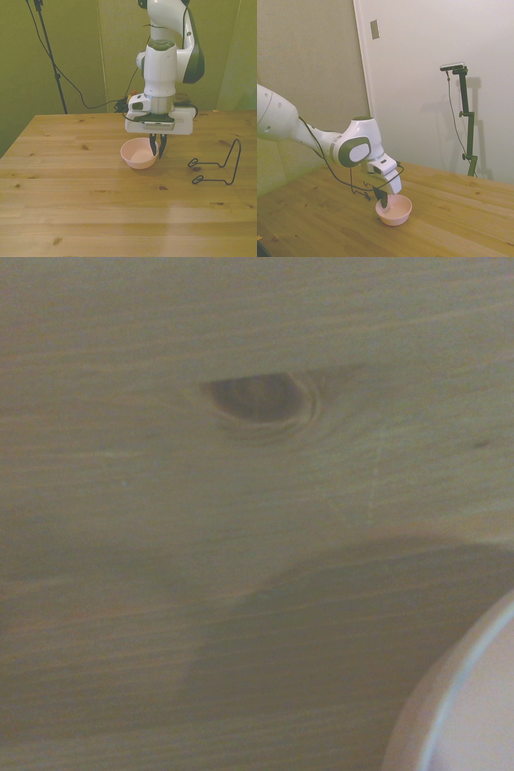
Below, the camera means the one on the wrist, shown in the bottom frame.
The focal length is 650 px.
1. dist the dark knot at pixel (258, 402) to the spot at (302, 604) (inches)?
The real-world distance between the dark knot at pixel (258, 402) and the spot at (302, 604) is approximately 2.3 inches.
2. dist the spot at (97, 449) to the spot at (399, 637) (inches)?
The real-world distance between the spot at (97, 449) and the spot at (399, 637) is approximately 3.8 inches.
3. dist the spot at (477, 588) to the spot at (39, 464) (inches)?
The real-world distance between the spot at (477, 588) and the spot at (39, 464) is approximately 4.9 inches.
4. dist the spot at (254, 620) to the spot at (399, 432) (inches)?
The real-world distance between the spot at (254, 620) and the spot at (399, 432) is approximately 2.6 inches.
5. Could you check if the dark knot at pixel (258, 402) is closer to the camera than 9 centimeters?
nope
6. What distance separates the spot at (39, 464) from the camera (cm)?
The spot at (39, 464) appears at a camera distance of 17.8 centimeters.
